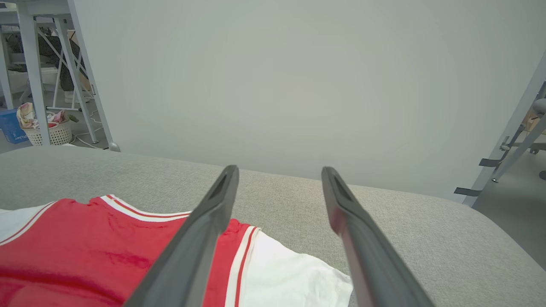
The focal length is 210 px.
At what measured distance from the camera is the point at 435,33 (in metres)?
0.421

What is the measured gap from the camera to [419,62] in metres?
0.450

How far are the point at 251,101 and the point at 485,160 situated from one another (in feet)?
2.025

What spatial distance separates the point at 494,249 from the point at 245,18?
2.074ft

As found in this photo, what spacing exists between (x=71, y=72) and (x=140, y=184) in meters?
1.319

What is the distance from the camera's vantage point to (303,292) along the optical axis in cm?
20.6

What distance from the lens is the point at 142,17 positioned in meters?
0.543

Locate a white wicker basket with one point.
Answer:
(53, 132)

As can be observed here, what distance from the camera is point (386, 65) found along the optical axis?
467 millimetres

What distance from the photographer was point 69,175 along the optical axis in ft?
1.187

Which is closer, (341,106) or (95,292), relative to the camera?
(95,292)

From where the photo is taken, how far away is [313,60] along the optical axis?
19.53 inches

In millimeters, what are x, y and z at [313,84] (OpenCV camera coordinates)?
(102, -169, 519)

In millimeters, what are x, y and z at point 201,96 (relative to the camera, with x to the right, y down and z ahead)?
(-206, -163, 603)

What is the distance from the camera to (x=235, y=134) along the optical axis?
63.3 centimetres

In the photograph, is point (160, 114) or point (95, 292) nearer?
point (95, 292)

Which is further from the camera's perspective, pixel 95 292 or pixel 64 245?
pixel 64 245

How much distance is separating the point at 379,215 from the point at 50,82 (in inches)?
114.73
